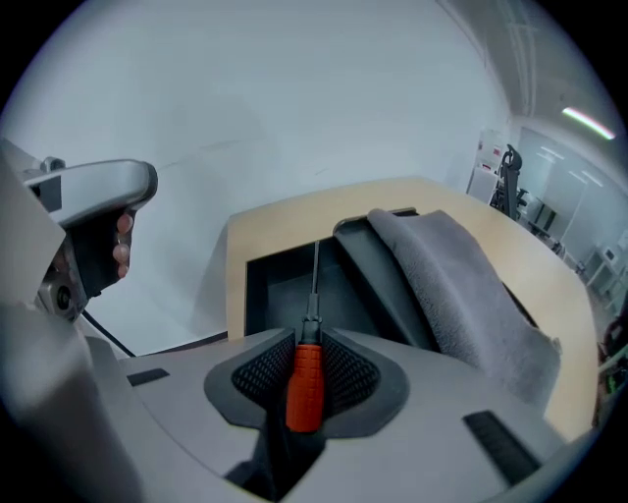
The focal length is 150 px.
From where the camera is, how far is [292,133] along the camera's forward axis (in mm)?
381

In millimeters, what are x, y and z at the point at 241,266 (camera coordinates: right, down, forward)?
(-131, 27, 253)

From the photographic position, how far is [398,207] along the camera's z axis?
36.8cm

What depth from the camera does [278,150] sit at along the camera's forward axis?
39.6 cm

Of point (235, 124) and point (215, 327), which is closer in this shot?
point (235, 124)

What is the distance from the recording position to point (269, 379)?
2.70 inches

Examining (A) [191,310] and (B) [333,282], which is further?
(A) [191,310]

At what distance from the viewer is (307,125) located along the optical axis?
1.250 feet

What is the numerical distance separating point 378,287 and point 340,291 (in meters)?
0.073

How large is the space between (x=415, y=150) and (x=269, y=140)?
27.97 inches

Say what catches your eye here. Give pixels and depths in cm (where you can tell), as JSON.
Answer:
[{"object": "grey cloth", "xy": [461, 296]}, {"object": "screwdriver", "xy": [305, 378], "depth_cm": 9.0}, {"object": "open black drawer", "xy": [286, 290], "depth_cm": 19.5}]

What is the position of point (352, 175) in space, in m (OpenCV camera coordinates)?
(0.154, -0.304, 0.543)

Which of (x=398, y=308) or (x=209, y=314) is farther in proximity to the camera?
(x=209, y=314)

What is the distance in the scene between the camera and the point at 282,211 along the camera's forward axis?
16.25 inches

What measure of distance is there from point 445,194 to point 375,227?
56.5 centimetres

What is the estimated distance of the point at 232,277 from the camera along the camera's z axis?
235 mm

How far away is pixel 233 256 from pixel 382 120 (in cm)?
71.0

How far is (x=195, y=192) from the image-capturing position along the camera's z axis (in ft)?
1.175
